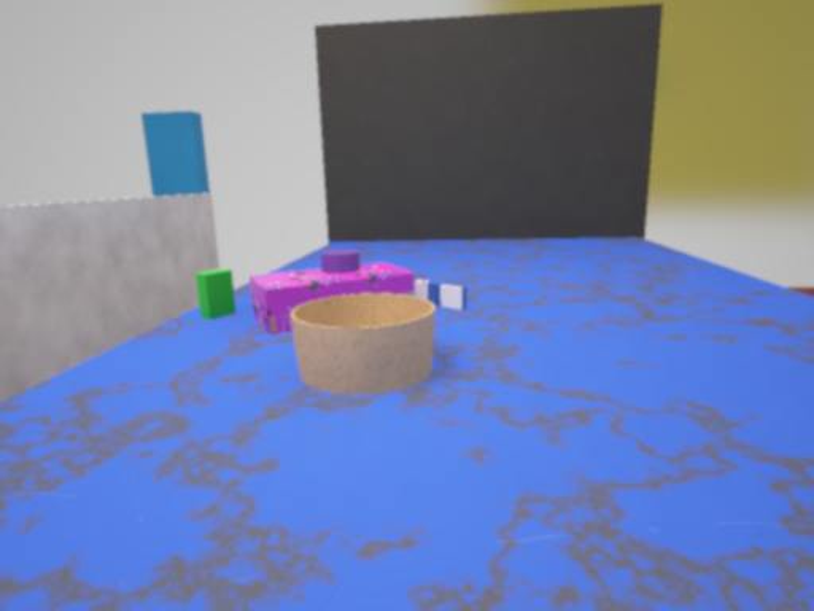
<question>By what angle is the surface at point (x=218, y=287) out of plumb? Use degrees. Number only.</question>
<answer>0</answer>
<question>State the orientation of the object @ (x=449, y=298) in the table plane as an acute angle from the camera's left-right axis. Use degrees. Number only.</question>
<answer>42</answer>
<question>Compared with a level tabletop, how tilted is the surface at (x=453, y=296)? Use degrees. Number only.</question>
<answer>90</answer>
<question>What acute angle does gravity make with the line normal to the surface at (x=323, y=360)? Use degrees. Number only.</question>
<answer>86</answer>
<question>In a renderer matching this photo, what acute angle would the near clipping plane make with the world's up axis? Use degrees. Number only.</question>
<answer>13</answer>
